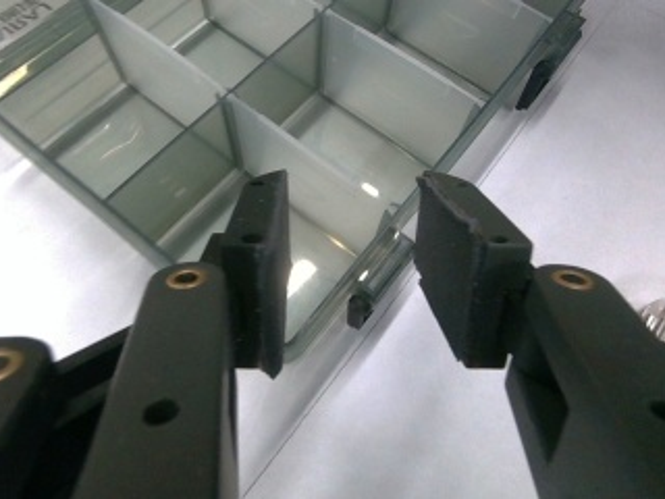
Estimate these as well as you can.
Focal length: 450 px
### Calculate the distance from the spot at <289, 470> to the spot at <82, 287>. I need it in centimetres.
Roughly 9.2 cm in a straight line.

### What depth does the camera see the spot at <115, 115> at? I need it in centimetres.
Roughly 17.8 cm.

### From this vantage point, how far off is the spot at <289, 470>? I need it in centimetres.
Its depth is about 13.5 cm.

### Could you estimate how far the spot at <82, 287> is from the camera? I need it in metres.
It's about 0.152 m away.

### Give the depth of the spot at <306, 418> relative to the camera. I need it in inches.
The spot at <306, 418> sits about 5.6 in away.

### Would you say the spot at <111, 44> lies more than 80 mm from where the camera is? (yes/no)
Yes.

